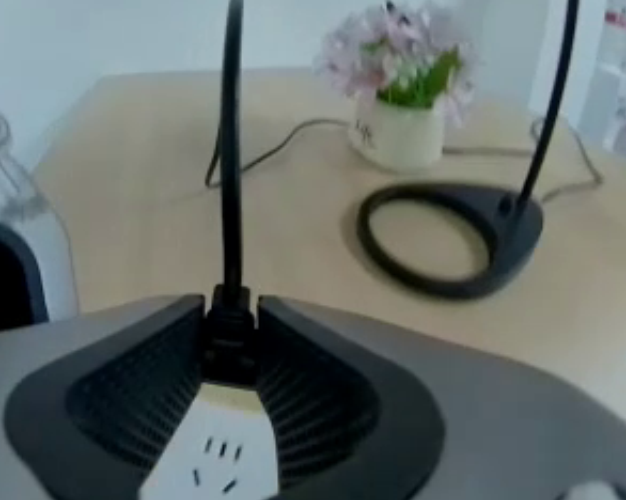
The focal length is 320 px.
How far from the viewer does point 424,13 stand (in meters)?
0.28

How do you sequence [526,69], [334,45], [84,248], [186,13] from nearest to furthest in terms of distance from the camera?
[84,248]
[334,45]
[186,13]
[526,69]

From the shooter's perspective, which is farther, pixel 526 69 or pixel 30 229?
pixel 526 69

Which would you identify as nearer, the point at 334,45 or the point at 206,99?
the point at 334,45

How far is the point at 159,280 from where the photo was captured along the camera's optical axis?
23.4 centimetres

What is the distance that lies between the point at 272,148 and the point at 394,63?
0.626 ft

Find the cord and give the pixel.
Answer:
(233, 142)

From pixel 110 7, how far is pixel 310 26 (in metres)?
0.55

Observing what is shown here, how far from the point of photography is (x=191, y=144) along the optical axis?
39.3 cm

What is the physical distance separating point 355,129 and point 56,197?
0.38 metres

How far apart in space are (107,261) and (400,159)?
0.34 m

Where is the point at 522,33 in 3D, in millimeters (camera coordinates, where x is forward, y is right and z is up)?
(880, 754, 647)

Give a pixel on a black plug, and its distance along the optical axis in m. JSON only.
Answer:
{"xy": [229, 325], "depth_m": 0.112}

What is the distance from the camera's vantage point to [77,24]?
51.3cm

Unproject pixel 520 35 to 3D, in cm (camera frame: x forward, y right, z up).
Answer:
(88.8, 74.8, 64.4)

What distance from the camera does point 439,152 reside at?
1.370ft

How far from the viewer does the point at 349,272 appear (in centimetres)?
27.4

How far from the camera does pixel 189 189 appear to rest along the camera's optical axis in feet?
1.05

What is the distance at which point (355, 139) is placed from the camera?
42.5cm
